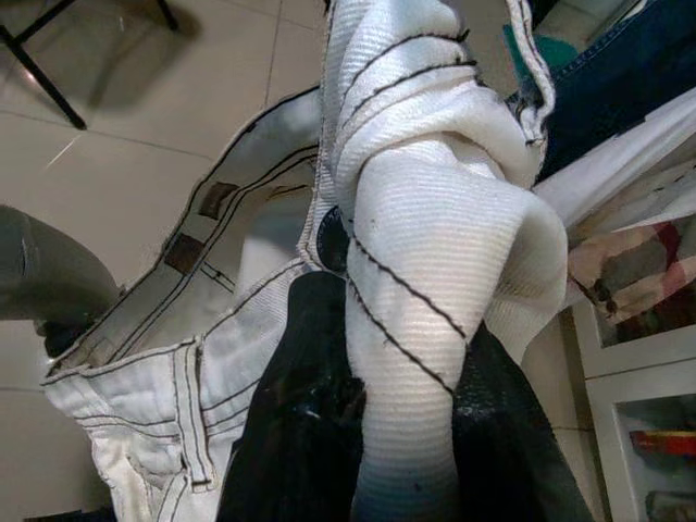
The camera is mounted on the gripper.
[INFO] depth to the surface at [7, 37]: 815 mm
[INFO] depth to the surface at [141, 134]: 928 mm
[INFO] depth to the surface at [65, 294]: 396 mm
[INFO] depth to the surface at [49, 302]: 376 mm
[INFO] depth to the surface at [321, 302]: 66 mm
